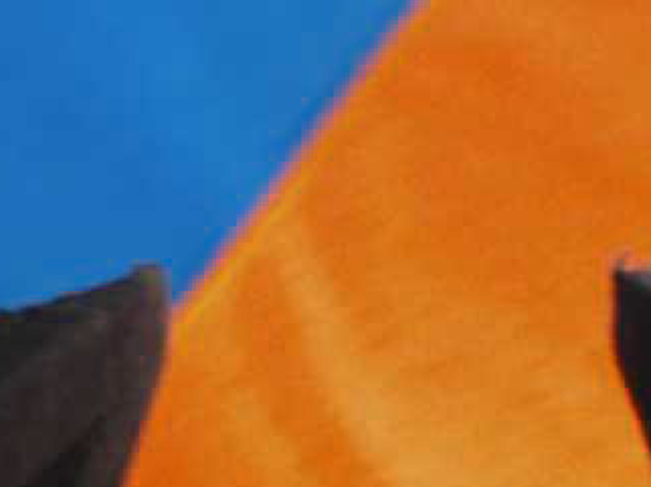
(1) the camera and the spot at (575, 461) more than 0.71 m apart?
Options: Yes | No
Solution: No
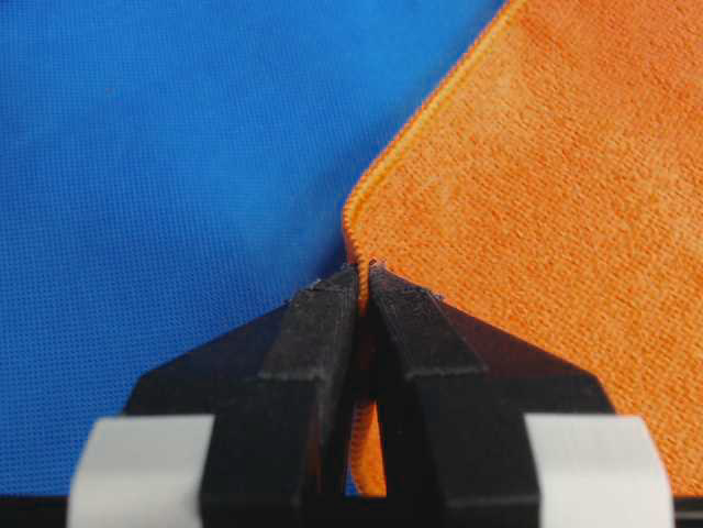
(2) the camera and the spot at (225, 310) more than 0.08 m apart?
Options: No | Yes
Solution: Yes
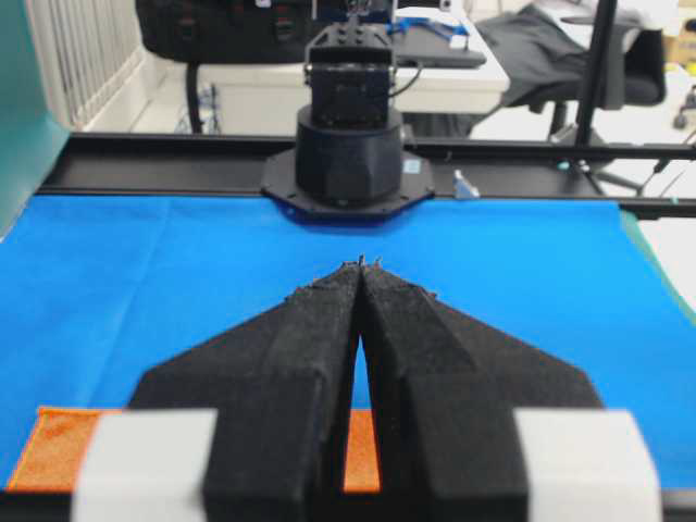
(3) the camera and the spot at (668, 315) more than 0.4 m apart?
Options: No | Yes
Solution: Yes
